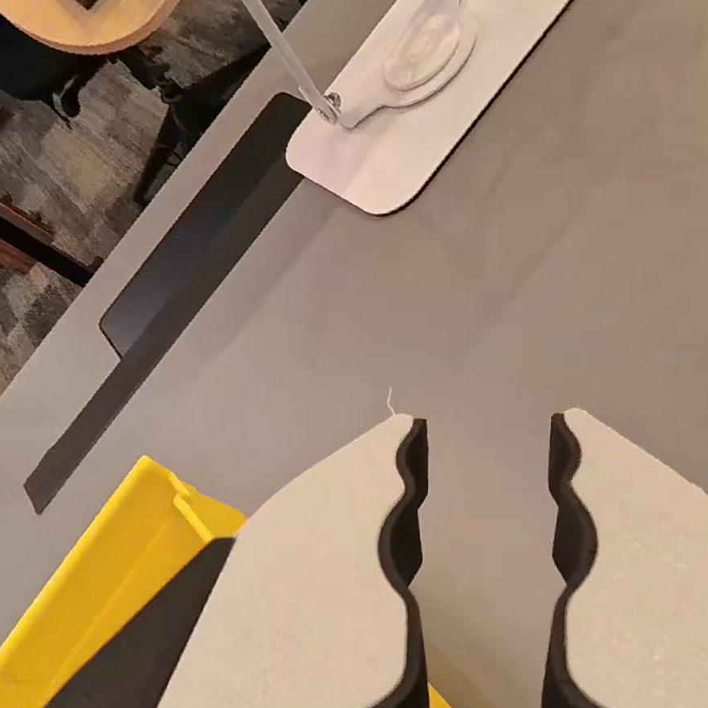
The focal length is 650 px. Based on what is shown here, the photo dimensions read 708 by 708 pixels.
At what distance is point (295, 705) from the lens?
0.067 m

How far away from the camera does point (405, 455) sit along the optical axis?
0.365 ft

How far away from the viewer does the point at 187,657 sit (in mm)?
75

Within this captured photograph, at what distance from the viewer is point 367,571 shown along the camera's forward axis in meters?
0.084

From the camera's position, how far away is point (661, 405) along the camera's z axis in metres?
0.268

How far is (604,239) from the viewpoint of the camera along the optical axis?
13.13 inches

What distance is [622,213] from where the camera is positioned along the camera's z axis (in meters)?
0.335

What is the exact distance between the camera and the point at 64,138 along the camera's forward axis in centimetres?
328.0
